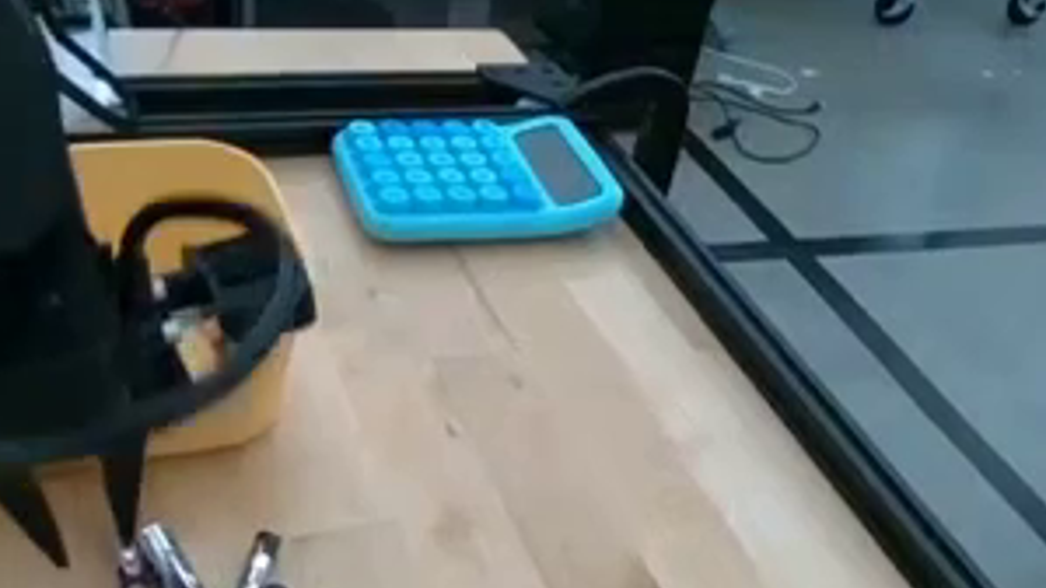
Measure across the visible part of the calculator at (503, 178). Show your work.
Actual size ≈ 15.7 cm
Endpoints: (345, 182), (610, 176)
Size in the image = √((610 - 345)² + (182 - 176)²) = 265 px
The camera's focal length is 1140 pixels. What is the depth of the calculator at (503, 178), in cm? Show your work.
Depth = focal length × actual size / size in the image = 1140 × 15.7 / 265 = 67.5 cm
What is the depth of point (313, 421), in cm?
51.3
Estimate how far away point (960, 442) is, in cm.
198.0
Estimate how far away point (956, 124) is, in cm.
302.8
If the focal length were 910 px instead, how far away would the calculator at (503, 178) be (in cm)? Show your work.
Depth = focal length × actual size / size in the image = 910 × 15.7 / 265 = 53.9 cm
